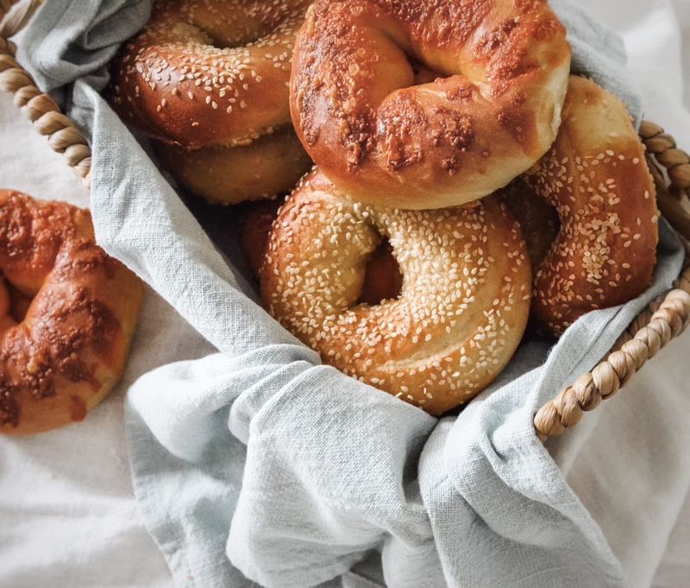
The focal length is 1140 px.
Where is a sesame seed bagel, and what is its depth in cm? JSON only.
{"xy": [429, 304], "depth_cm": 44.5}
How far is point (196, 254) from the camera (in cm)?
44.6
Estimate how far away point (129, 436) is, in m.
0.50
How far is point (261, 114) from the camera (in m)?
0.47
